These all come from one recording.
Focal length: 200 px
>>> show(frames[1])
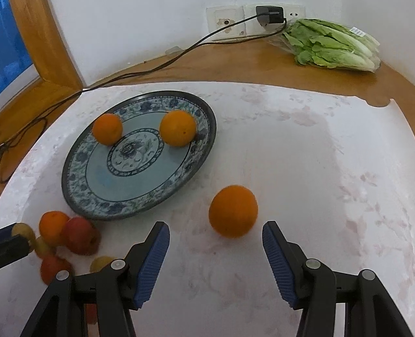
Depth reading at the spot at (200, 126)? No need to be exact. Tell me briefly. Roughly 0.20 meters.
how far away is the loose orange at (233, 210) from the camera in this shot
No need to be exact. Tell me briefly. 0.12 meters from the camera.
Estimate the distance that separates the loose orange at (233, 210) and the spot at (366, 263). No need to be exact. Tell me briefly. About 0.11 meters.
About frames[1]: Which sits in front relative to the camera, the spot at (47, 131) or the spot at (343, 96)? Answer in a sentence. The spot at (343, 96) is nearer.
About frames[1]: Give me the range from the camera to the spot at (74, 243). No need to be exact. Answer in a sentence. I'd estimate 0.12 meters.
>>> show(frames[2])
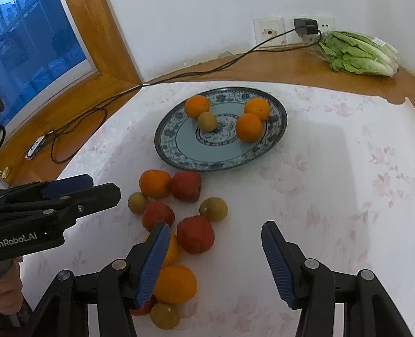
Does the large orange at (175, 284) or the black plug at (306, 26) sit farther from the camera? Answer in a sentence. The more distant is the black plug.
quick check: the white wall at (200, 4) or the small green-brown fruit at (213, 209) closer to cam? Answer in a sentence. It's the small green-brown fruit.
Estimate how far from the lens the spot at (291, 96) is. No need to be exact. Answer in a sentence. I'd say 0.29 meters.
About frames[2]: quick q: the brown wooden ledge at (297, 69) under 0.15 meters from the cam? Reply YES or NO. NO
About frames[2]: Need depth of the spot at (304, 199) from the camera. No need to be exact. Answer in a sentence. I'd say 0.18 meters.
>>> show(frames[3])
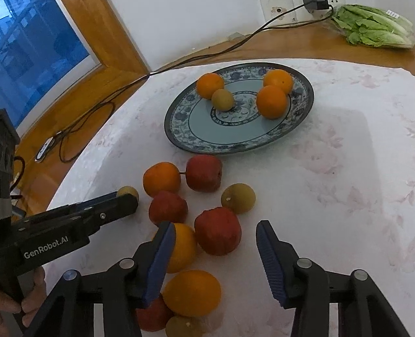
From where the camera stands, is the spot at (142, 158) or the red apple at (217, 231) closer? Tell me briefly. The red apple at (217, 231), it seems.
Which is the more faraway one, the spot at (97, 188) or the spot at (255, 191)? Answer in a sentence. The spot at (97, 188) is further.
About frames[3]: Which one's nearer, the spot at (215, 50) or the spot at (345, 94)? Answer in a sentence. The spot at (345, 94) is nearer the lens.
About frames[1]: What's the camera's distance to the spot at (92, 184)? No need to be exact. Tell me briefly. Roughly 0.18 meters from the viewpoint.
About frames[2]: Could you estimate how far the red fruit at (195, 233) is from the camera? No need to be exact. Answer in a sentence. The depth is 0.16 meters.
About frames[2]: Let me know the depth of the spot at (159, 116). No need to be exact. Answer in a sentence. It's about 0.34 meters away.
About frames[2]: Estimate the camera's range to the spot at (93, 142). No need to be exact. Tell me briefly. 0.35 meters, roughly.
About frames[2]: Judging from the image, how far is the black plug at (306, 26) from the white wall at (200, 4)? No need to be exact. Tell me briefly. Somewhere around 0.27 meters.
